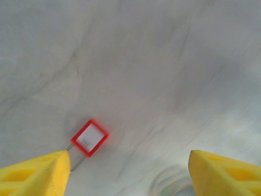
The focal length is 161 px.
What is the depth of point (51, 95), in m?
0.26
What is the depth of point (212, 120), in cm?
28.7
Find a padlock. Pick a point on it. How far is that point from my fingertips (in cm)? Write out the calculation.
Where the fingertips would meet: at (129, 159), depth ≈ 9.3 cm
Padlock: at (90, 137), depth ≈ 23.6 cm
Ahead = object depth - fingertip depth = 23.6 - 9.3 = 14.3 cm
Right of the fingertips ≈ -5.7 cm
Down from the fingertips ≈ 2.2 cm
Distance = sqrt(ahead^2 + right^2 + down^2) = sqrt(14.3^2 + (-5.7)^2 + 2.2^2) = 15.6 cm
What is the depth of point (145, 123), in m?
0.27
